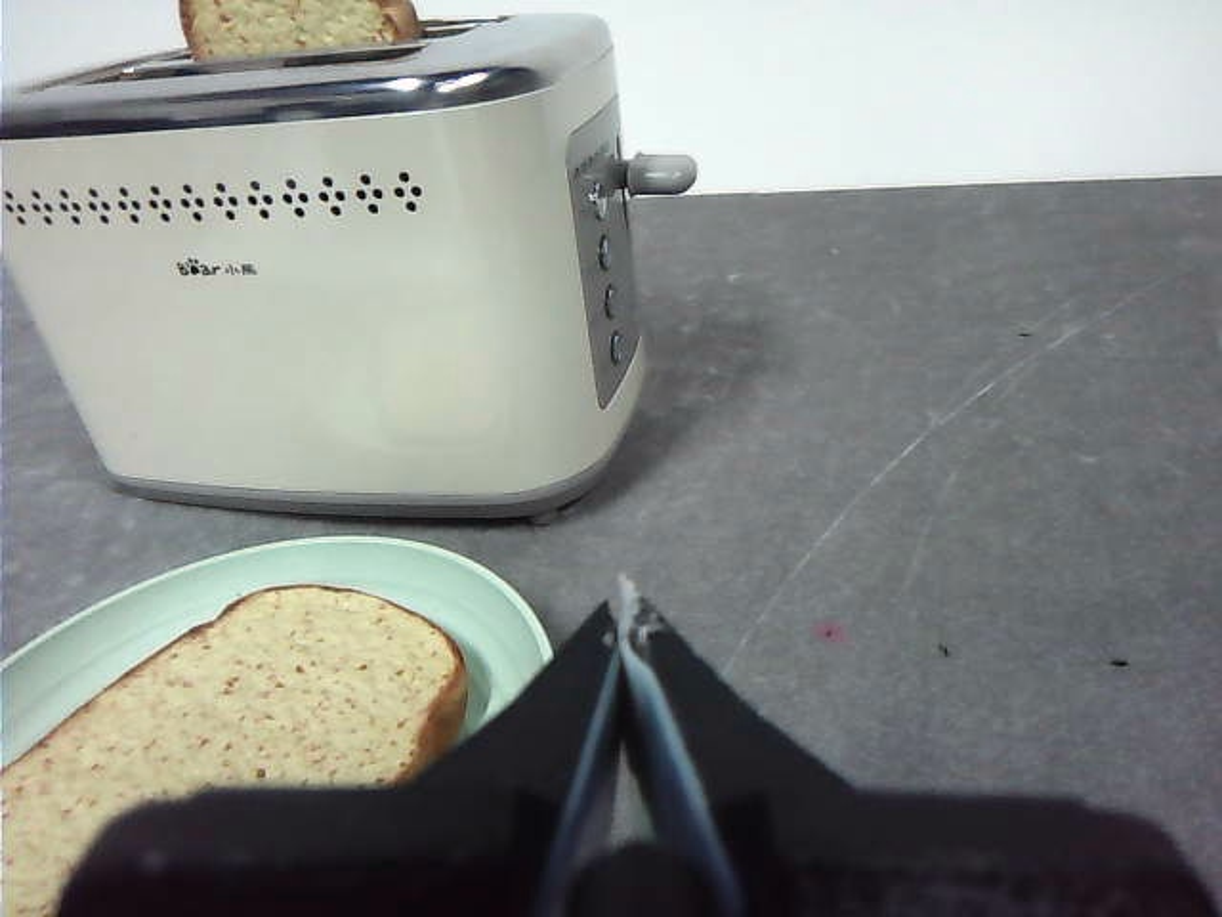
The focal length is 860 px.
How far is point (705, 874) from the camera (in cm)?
7.9
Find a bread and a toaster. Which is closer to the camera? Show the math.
Bread: at (228, 700), depth ≈ 27.1 cm
Toaster: at (325, 306), depth ≈ 31.3 cm
Compare the depths: 27.1 < 31.3
Answer: bread
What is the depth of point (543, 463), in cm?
34.6
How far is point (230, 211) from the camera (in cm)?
29.8
